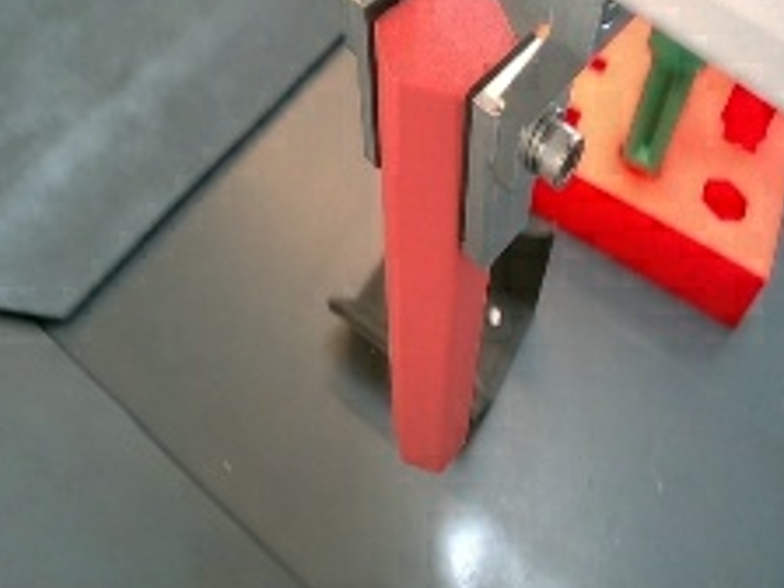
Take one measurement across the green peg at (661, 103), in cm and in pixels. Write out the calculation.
True span: about 2.9 cm
Endpoints: (640, 98), (681, 108)
Span in the image = sqrt((681 - 640)^2 + (108 - 98)^2) = 42 px
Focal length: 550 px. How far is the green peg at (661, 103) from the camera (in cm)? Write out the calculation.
Distance = focal length * true span / span in the image = 550 * 2.9 / 42 = 38.0 cm
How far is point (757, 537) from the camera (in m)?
0.352
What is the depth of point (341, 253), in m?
0.447
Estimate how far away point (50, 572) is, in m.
0.258
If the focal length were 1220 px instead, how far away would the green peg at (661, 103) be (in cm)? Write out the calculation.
Distance = focal length * true span / span in the image = 1220 * 2.9 / 42 = 84.2 cm
